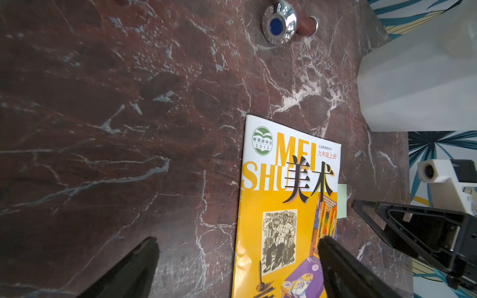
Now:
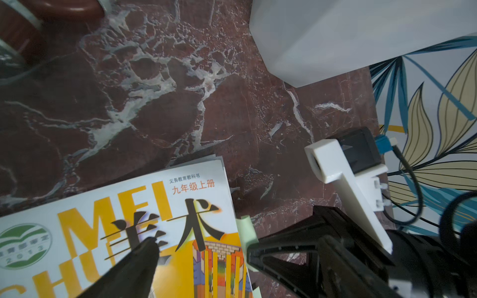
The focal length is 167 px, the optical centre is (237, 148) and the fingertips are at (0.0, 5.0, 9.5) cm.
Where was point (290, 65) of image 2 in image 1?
[384, 112]
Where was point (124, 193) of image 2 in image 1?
[301, 140]
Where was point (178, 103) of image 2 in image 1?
[319, 104]
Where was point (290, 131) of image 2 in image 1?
[364, 161]
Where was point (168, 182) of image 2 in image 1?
[318, 146]
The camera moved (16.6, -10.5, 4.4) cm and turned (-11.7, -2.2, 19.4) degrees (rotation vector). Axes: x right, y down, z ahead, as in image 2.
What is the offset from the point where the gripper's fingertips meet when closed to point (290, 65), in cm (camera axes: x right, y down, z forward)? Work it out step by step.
Same point in image 1: (384, 112)
Lens distortion: small
Without the rotation = (384, 112) rotated by (11.7, 2.2, -19.4) degrees = (382, 16)
Disparity in x = 382 - 290 = 92 px
Pixels from centre = 382 - 237 = 145 px
Depth = (focal length * move right - pixels from centre * move ahead) / disparity = (167 * 16.6 - 145 * 4.4) / 92 = (2772.2 - 638) / 92 = 2134.2 / 92 = 23.2 cm
Right of the camera ≈ 7.3 cm
Down from the camera ≈ -10.8 cm
Offset = (right, down, depth) - fingertips = (7.3, -10.8, 23.2) - (0.0, 5.0, 9.5) = (7.3, -15.8, 13.7) cm
Is that point where the fingertips would close? no
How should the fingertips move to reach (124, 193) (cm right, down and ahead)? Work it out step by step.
Same point in image 1: (301, 140)
Lens distortion: small
Without the rotation = (301, 140) rotated by (11.7, 2.2, -19.4) degrees = (299, 82)
Disparity in x = 299 - 124 = 175 px
Pixels from centre = 299 - 237 = 62 px
Depth = (focal length * move right - pixels from centre * move ahead) / disparity = (167 * 16.6 - 62 * 4.4) / 175 = (2772.2 - 272.8) / 175 = 2499.4 / 175 = 14.3 cm
Right of the camera ≈ -9.7 cm
Down from the camera ≈ 3.6 cm
Offset = (right, down, depth) - fingertips = (-9.7, 3.6, 14.3) - (0.0, 5.0, 9.5) = (-9.7, -1.4, 4.8) cm
Is that point where the fingertips would close? no
